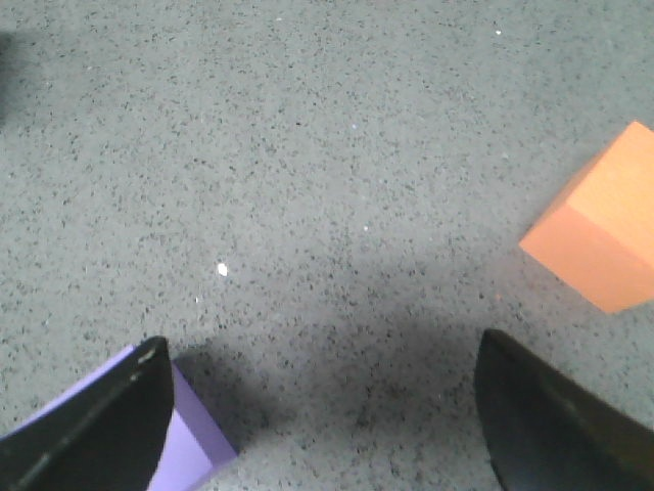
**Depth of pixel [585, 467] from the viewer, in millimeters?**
The depth is 71 millimeters.

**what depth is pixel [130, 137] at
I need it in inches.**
Depth: 12.0 inches.

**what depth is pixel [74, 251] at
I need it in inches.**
Maybe 11.1 inches.

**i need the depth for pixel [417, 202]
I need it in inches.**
Looks like 11.6 inches.

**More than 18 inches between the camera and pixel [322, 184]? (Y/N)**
N

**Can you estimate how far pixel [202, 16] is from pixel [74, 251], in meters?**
It comes to 0.173 meters.

